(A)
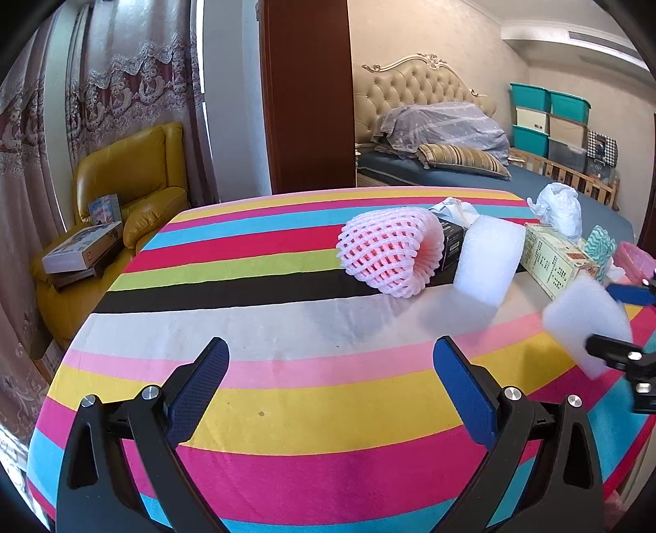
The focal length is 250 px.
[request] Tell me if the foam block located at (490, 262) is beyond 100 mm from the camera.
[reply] yes
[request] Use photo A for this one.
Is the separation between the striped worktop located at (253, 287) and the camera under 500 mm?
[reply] yes
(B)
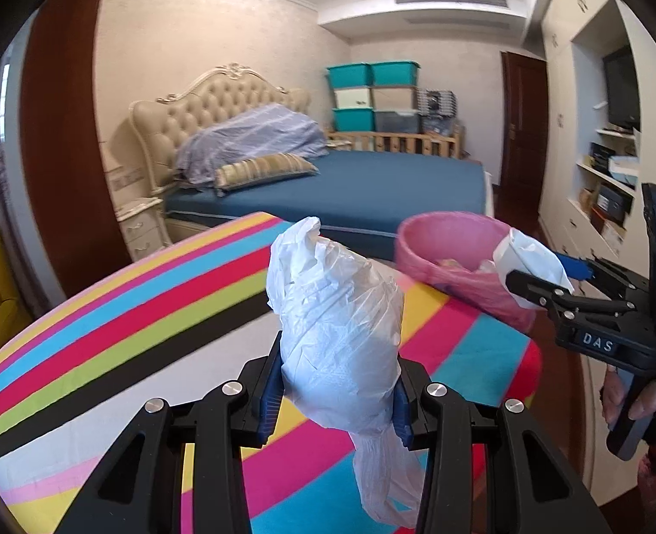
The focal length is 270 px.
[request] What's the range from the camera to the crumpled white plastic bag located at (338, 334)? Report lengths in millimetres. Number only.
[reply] 83
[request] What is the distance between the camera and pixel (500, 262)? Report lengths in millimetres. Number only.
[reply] 180
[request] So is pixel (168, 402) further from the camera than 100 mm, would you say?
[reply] yes
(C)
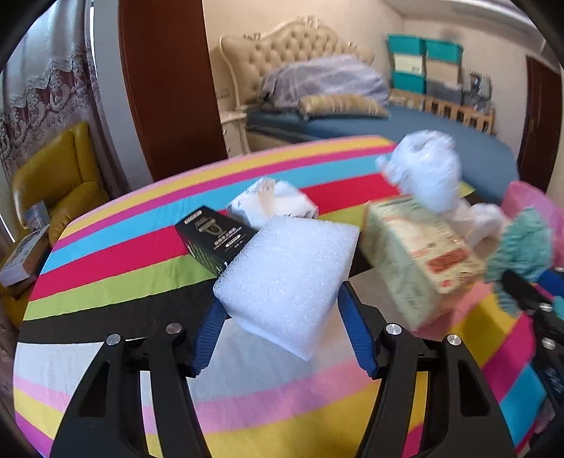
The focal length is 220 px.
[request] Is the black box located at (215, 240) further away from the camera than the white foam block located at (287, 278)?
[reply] yes
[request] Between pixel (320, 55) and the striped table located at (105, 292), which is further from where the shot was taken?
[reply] pixel (320, 55)
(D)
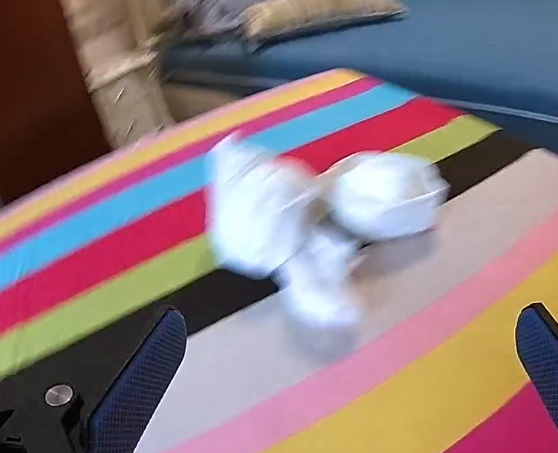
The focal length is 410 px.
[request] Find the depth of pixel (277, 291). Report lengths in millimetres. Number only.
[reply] 242
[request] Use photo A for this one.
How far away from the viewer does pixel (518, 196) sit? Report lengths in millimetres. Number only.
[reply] 918
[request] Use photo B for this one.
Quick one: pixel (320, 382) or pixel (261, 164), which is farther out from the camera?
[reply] pixel (261, 164)
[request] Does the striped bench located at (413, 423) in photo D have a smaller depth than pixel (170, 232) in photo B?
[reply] yes
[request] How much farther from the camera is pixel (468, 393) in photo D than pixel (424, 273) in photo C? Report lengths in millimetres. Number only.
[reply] 51
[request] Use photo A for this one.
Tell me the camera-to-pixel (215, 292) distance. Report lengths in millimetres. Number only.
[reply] 238
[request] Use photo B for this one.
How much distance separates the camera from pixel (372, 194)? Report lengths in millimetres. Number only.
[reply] 1062
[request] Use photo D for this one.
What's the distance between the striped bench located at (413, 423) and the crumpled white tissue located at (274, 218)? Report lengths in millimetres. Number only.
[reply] 128
